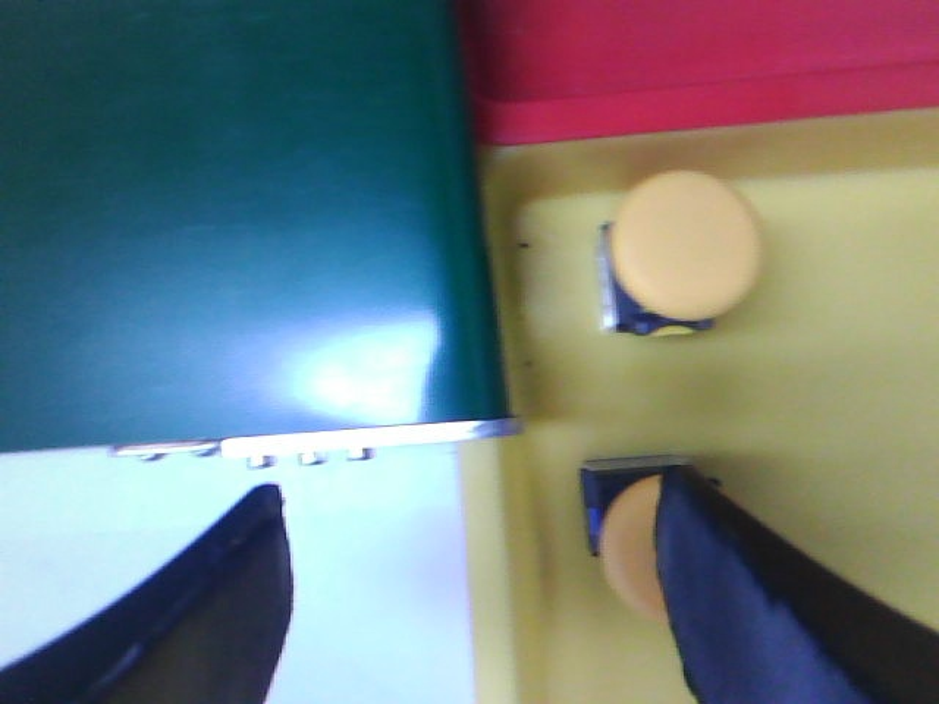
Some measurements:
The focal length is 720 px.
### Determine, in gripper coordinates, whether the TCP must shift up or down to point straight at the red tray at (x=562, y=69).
Up

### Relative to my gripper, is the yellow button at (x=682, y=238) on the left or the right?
Right

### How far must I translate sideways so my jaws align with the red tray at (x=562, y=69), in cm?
3.1 centimetres right

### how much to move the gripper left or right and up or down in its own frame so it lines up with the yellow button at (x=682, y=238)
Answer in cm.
5.2 centimetres right; 2.9 centimetres up

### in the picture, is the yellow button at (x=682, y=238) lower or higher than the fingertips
Higher

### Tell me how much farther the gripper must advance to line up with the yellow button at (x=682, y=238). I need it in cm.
About 8.5 centimetres

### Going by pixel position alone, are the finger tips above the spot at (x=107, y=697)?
Yes

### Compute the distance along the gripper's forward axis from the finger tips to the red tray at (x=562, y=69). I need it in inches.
About 7.2 inches

